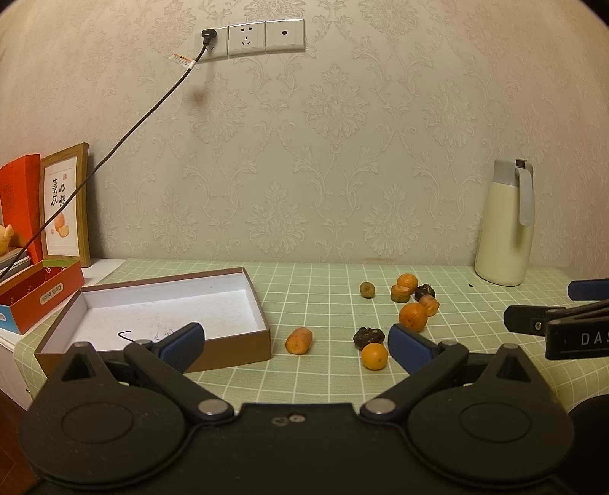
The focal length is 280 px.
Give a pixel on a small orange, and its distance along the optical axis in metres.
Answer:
(374, 356), 0.309 metres

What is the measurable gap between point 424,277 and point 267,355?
1.273 feet

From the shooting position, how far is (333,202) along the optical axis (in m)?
0.619

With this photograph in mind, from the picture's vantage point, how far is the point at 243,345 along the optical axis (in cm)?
32.1

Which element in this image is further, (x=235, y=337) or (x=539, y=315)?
(x=235, y=337)

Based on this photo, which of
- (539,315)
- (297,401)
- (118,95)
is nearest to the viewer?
(539,315)

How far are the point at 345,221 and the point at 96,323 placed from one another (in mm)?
549

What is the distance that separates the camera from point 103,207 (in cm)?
66.6

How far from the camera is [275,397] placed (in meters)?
0.281

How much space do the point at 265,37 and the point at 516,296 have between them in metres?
0.774

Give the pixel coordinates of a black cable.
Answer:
(127,135)

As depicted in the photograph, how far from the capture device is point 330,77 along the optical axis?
0.522 meters

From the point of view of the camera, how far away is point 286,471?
0.042 metres

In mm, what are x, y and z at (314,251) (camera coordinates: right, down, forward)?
(37, -14, 660)

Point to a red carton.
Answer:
[36, 293]

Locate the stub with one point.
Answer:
(299, 340)

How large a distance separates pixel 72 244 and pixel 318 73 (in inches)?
31.02

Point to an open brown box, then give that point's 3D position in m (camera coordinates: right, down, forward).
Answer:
[160, 308], at (-0.241, 0.089, 0.448)

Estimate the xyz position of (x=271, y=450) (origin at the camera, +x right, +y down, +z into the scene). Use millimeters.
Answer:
(-5, 39, 47)

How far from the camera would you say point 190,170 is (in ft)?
2.022

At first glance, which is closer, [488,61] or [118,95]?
[488,61]

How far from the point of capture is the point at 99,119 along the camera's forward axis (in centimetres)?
57.7
